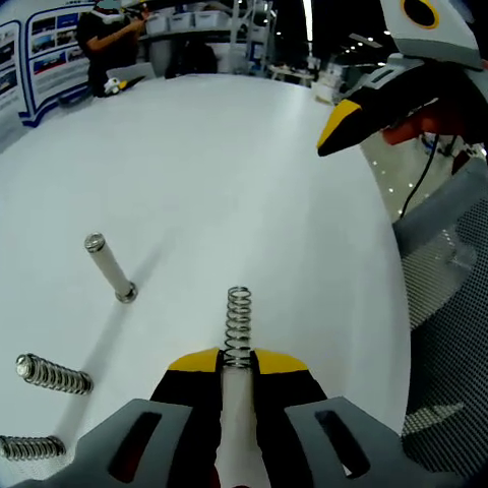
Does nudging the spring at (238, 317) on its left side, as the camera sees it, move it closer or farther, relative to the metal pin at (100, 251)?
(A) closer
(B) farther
(B)
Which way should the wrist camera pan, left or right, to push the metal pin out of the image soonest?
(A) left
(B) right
(B)
